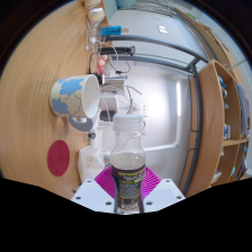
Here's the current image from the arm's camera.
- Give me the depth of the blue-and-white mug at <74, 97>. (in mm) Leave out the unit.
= 131
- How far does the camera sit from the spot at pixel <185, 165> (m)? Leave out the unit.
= 0.392
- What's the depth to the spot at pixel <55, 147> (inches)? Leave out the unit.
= 6.6
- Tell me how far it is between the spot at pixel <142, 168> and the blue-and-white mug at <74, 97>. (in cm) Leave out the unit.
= 13.5
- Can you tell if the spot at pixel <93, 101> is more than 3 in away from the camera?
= Yes
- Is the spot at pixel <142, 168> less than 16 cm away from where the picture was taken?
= Yes
